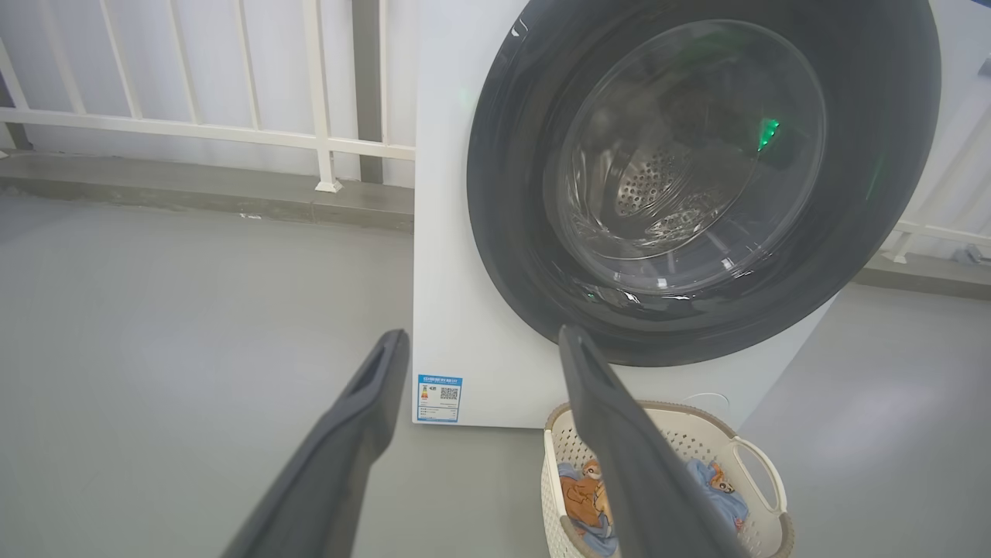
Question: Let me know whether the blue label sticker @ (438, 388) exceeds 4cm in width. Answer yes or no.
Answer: yes

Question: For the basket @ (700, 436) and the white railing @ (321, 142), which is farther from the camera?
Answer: the white railing

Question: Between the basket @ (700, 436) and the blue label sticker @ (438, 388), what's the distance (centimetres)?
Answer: ~40cm

